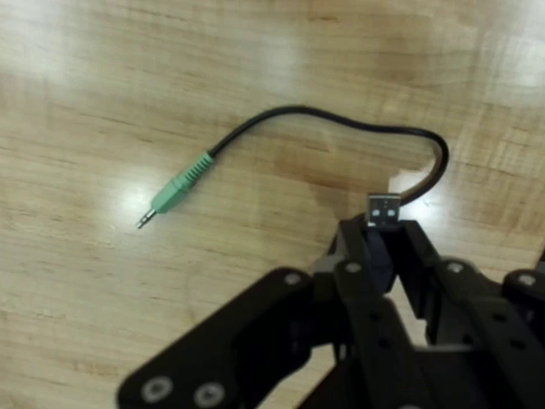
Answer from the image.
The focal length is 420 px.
greater camera distance (the surface at (530,264), the surface at (354,313))	surface at (530,264)
the surface at (205,182) depth from viewpoint (millimeters)	197
depth reading for the surface at (477,251) (millimeters)	194
the surface at (351,111) depth value (millimeters)	176
distant one of the surface at (392,113), the surface at (347,236)	surface at (392,113)
